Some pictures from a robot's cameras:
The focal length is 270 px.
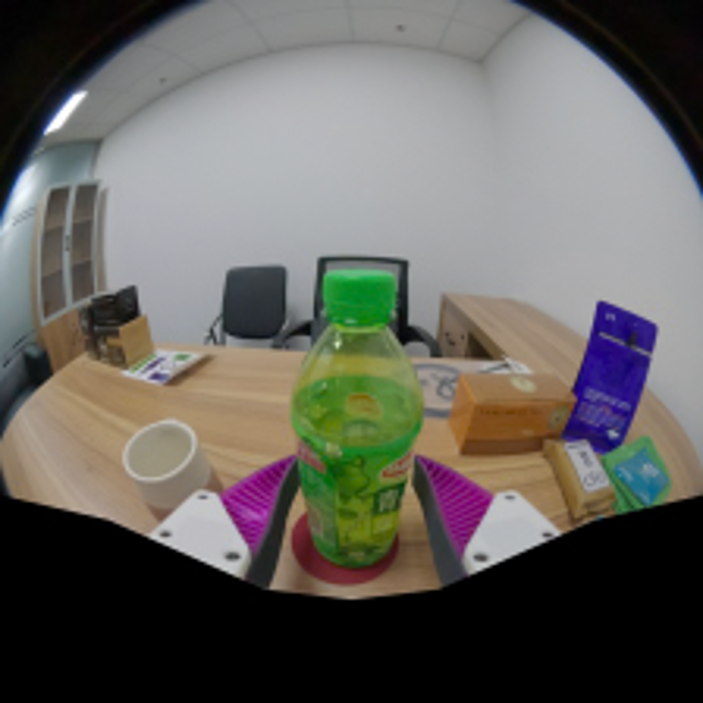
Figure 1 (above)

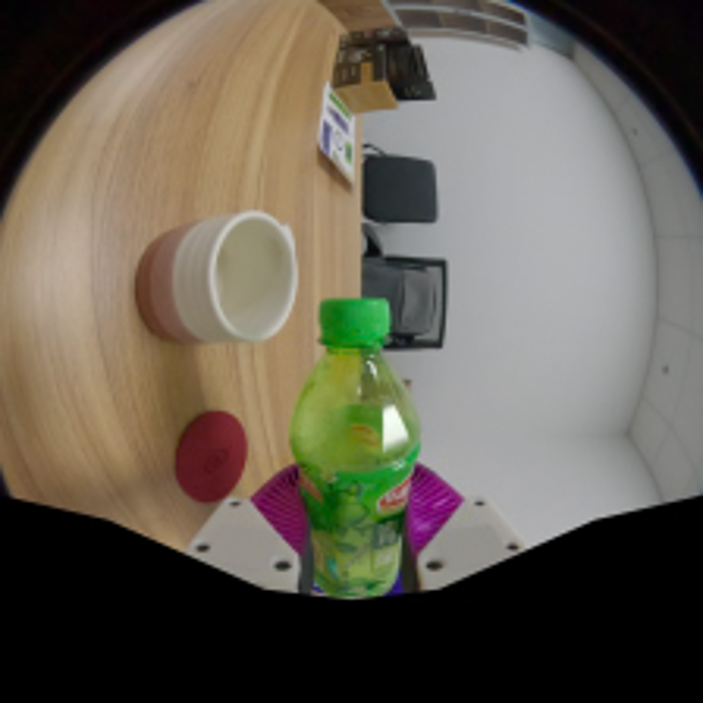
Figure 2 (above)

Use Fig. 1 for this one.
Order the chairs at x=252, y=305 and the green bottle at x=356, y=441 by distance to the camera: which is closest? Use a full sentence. Comparing the chairs at x=252, y=305 and the green bottle at x=356, y=441, the smaller distance from the camera belongs to the green bottle.
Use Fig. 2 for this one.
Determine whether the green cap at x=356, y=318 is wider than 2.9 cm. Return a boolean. false
